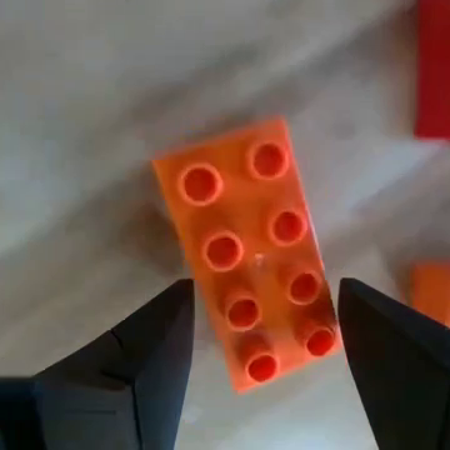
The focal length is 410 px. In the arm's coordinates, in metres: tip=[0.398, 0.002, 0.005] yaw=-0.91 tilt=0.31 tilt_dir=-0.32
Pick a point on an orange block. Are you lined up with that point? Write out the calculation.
Orange block: at (248, 250)
Going straight down, the gripper lands at: (270, 295)
Error right in the picture ≈ -0.010 m
Error up in the picture ≈ 0.015 m
Picture right, in the arm's axes = (cos(yaw), sin(yaw)) = (cos(-0.91), sin(-0.91)) = (0.614, -0.790)
Picture up, in the arm's axes = (-sin(yaw), cos(yaw)) = (0.790, 0.614)
Move = error right × picture right + error up × picture up = -0.010 × (0.614, -0.790) + 0.015 × (0.790, 0.614) = (0.006, 0.017) m
New position = tip + move = (0.398, 0.002) + (0.006, 0.017) = (0.404, 0.019) m
Length of the move = √(0.006² + 0.017²) = 0.018 m
Lined up (within 0.02 m)? 0.018 < 0.02, so yes
